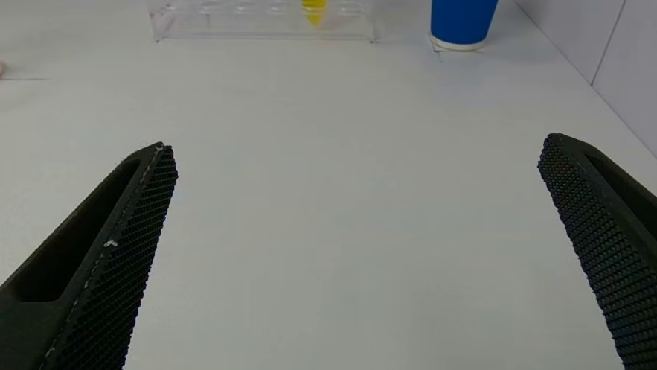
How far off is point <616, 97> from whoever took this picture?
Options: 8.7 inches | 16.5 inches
16.5 inches
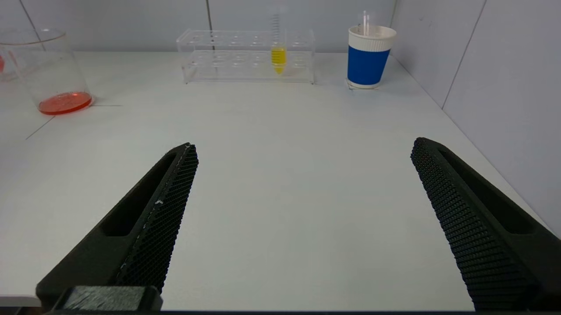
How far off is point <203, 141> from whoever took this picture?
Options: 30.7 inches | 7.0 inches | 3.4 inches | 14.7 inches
14.7 inches
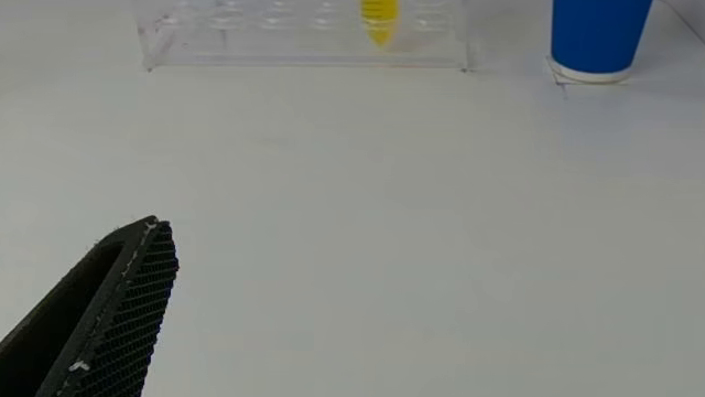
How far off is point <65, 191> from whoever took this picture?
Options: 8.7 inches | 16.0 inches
16.0 inches
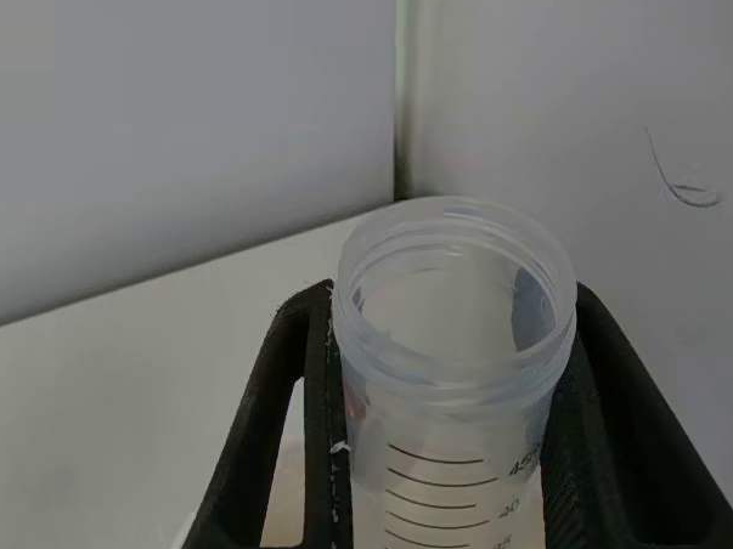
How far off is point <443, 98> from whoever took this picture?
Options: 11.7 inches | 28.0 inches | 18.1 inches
11.7 inches
